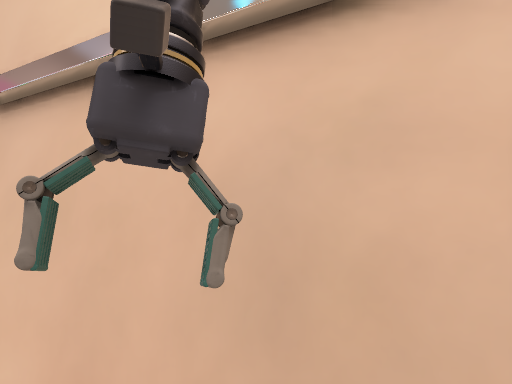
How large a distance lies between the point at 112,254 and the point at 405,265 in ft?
1.12

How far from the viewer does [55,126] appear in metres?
0.64

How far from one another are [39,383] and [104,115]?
0.43 meters

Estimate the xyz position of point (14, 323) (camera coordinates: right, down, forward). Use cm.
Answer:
(-33.7, 18.4, 56.7)

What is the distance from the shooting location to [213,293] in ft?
1.32

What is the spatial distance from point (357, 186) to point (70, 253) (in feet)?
1.29

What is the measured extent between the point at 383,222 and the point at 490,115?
0.11 meters

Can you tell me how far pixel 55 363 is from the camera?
50.1 centimetres

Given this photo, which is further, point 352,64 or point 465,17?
point 352,64

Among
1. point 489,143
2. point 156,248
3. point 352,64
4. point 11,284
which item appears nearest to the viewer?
point 489,143

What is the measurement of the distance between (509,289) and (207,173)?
295 mm

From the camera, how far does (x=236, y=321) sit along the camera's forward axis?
38.1 centimetres

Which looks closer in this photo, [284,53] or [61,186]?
[61,186]

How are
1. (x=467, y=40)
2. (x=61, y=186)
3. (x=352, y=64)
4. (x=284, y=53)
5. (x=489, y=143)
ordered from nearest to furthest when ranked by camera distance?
1. (x=61, y=186)
2. (x=489, y=143)
3. (x=467, y=40)
4. (x=352, y=64)
5. (x=284, y=53)

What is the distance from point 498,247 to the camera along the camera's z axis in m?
0.28

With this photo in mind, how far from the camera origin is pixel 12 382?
537mm

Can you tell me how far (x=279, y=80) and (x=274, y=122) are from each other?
1.85 inches

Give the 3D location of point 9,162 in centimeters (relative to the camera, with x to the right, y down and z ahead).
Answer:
(-41.8, -5.0, 68.9)

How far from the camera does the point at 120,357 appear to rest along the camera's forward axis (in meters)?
0.45

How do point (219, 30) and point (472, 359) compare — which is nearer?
point (472, 359)

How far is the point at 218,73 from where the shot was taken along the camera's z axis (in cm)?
47.5

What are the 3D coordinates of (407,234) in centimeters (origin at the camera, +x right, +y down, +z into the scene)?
(11.9, 3.3, 31.9)

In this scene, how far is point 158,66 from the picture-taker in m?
0.24
